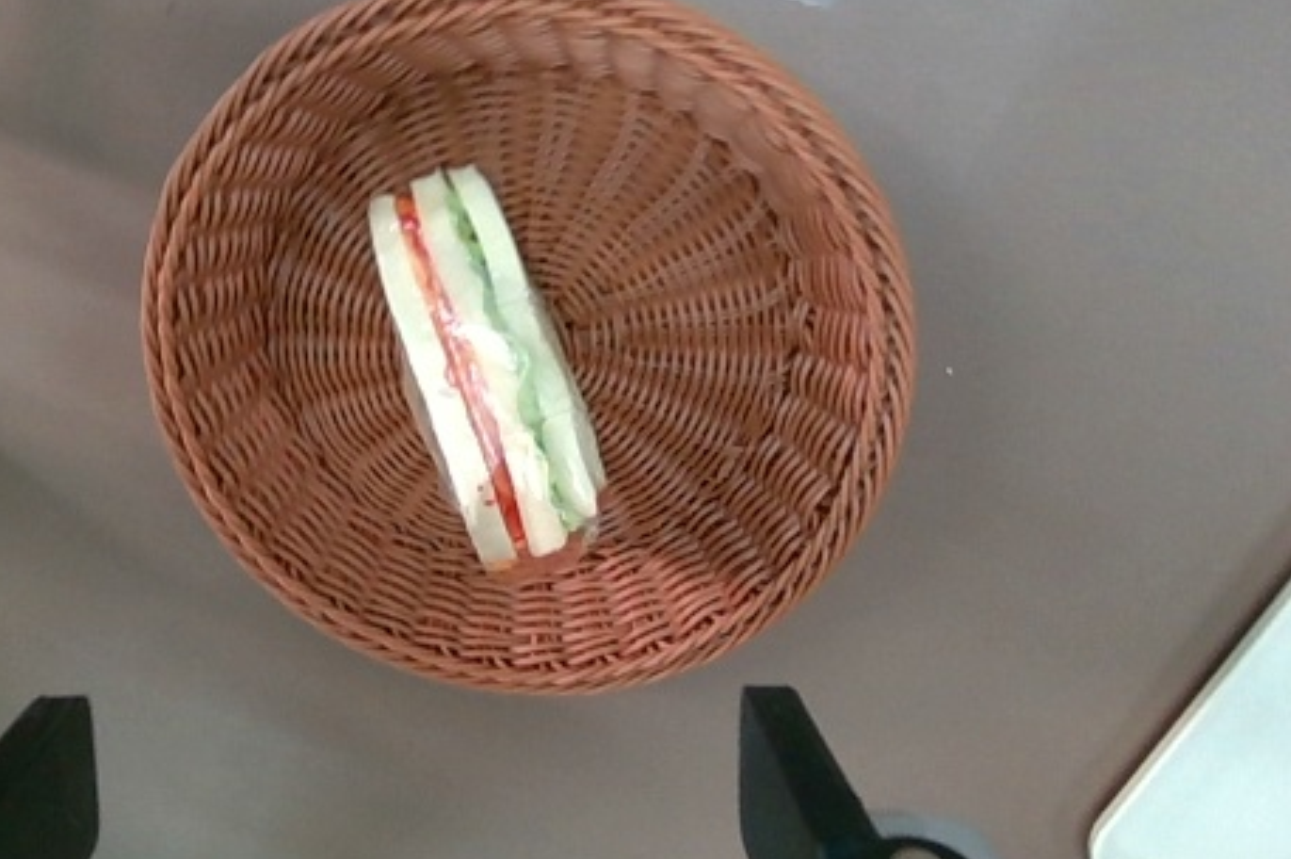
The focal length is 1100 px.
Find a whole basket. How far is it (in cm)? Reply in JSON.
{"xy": [255, 430], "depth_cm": 46.9}
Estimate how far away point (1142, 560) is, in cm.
47.5
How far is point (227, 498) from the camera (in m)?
0.454
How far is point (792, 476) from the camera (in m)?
0.445
